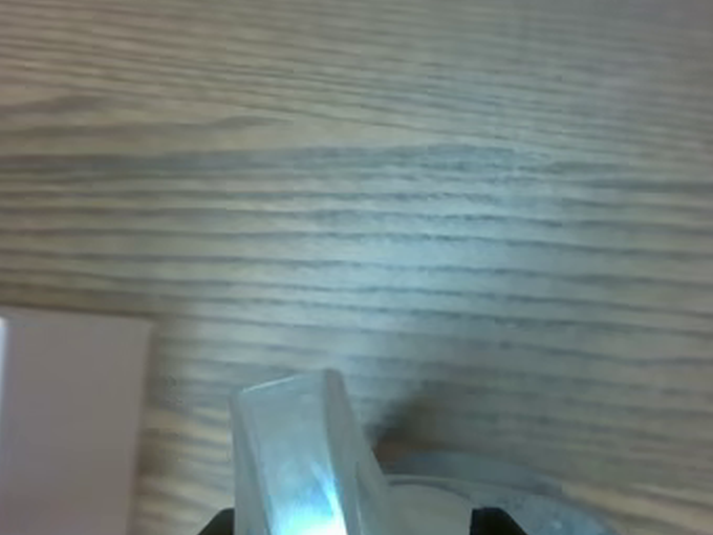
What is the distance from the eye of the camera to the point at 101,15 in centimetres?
28.9

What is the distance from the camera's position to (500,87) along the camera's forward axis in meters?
0.271

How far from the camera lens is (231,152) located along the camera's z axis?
279mm

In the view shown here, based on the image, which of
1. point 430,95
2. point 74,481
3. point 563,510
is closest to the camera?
point 74,481

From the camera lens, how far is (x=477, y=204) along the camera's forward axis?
268 millimetres

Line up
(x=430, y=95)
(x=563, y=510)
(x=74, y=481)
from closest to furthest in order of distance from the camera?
(x=74, y=481)
(x=563, y=510)
(x=430, y=95)

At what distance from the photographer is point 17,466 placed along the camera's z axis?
18.3 cm

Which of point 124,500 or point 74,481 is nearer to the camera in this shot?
point 74,481

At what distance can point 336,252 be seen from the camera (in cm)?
27.1

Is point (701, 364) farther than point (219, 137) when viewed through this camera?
No

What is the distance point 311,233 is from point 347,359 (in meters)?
0.052

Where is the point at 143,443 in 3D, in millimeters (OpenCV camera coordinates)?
(-86, 71, 270)

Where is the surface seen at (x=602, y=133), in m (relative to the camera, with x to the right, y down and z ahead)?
(0.096, -0.052, 0.266)

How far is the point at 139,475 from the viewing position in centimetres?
26.9

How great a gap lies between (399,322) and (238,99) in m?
0.112

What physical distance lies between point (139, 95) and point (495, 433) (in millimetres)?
198

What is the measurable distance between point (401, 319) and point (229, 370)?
0.234 ft

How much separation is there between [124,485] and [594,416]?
0.598ft

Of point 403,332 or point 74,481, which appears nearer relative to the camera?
point 74,481

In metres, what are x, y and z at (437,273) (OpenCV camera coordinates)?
(0.032, 0.003, 0.267)

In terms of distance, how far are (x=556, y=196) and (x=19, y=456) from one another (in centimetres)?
20.5

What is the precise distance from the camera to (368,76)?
0.907 feet

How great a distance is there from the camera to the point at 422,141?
272 mm
